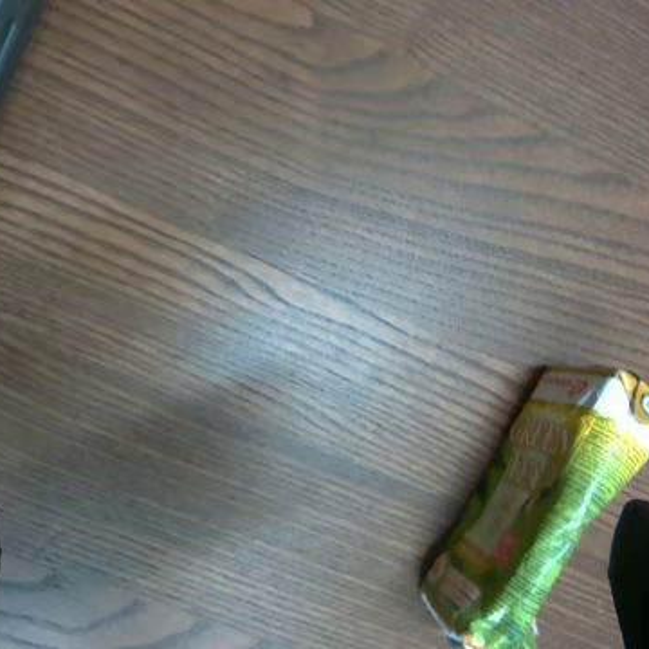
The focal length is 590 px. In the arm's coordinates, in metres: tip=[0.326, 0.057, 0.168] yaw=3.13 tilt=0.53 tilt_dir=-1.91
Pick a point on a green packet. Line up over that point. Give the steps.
Green packet: at (594, 424)
Going straight down, the gripper lands at: (221, 415)
Error right in the image: about 0.151 m
Error up in the image: about 0.001 m
Image right, in the arm's axes = (cos(yaw), sin(yaw)) = (cos(3.13), sin(3.13)) = (-1.000, 0.012)
Image up, in the arm's axes = (-sin(yaw), cos(yaw)) = (-0.012, -1.000)
Move = error right * image right + error up * image up = 0.151 * (-1.000, 0.012) + 0.001 * (-0.012, -1.000) = (-0.151, 0.001) m
Target = tip + move = (0.326, 0.057) + (-0.151, 0.001) = (0.175, 0.058) m
Length of the move = sqrt((-0.151)^2 + 0.001^2) = 0.151 m
Lined up before the move (within 0.02 m)? 0.151 >= 0.02, so no
